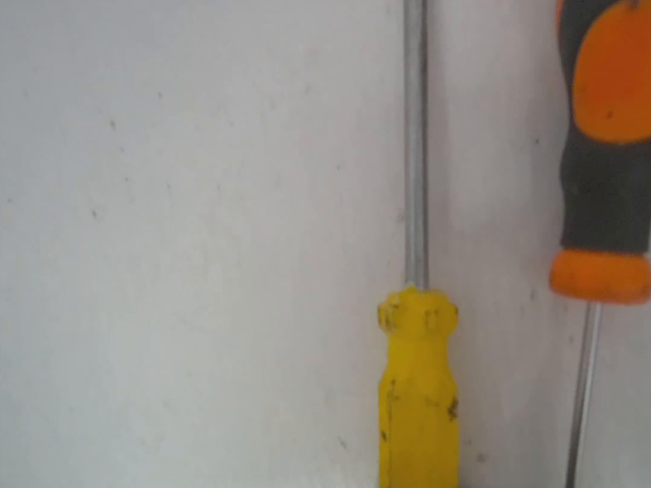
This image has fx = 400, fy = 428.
How far does pixel (323, 91) lie from the point of view of this shot? Measure in cm. -> 10.1 cm
Could you estimate how far the slim yellow-handled screwdriver at pixel (417, 407) is from the camera? Measure in cm. -> 7.2 cm
Can you estimate how far the orange-and-black-handled screwdriver at pixel (617, 113) is from the slim yellow-handled screwdriver at pixel (417, 407)? Measure in cm. -> 6.0 cm
Tell me the distance from the viewpoint to the orange-and-black-handled screwdriver at pixel (617, 113). Measure in cm. -> 6.3 cm
Say the depth of pixel (320, 326). Measure in cm. -> 10.2 cm
Depth comparison between pixel (377, 217) and pixel (91, 157): which is farther? -> pixel (91, 157)
Next, the distance between pixel (616, 379) and pixel (273, 36). Measure in cm. -> 11.0 cm
I want to know how far pixel (323, 91) is from pixel (320, 326). Measure in cm. -> 5.3 cm
